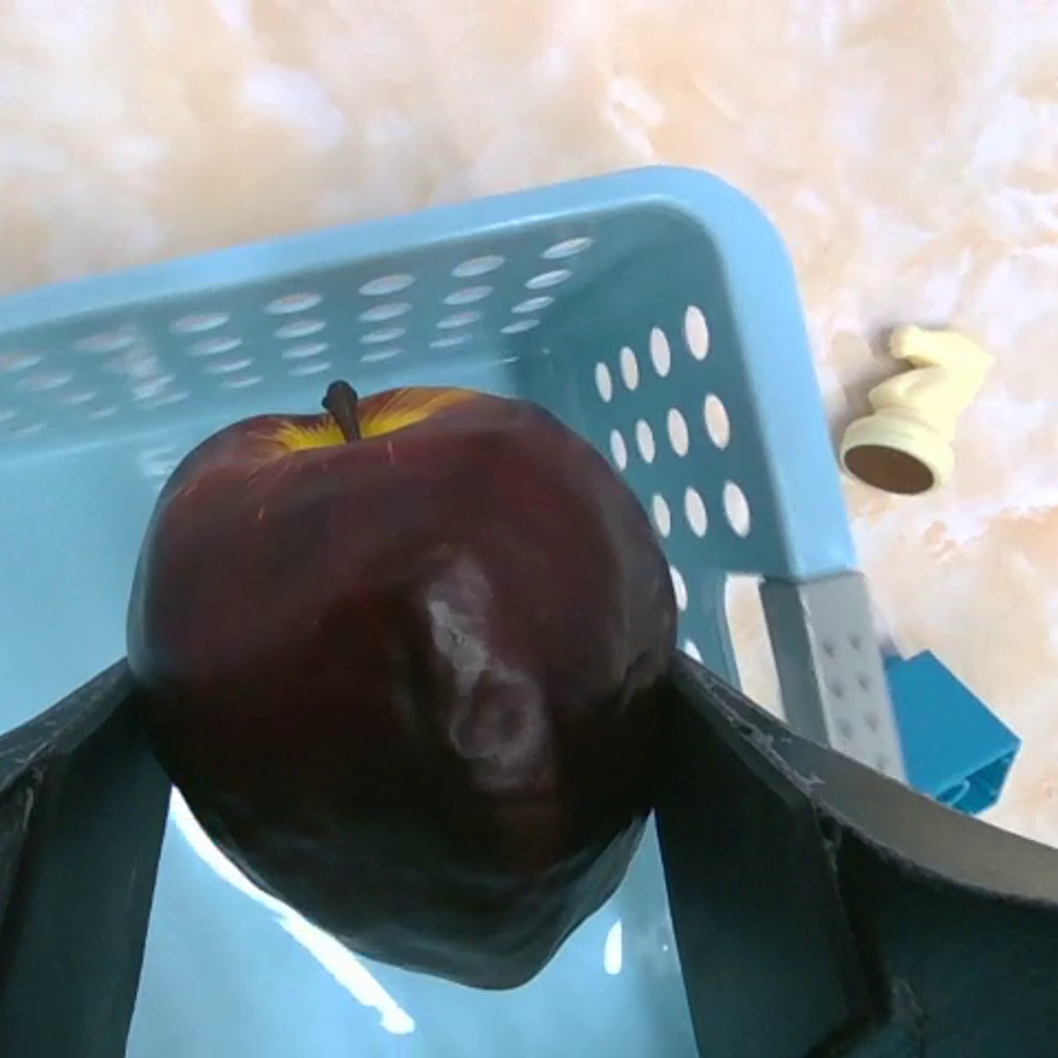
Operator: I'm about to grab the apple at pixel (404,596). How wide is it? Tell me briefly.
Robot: The apple at pixel (404,596): about 6.8 centimetres.
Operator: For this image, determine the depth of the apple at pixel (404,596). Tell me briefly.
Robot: I'd say 9.9 centimetres.
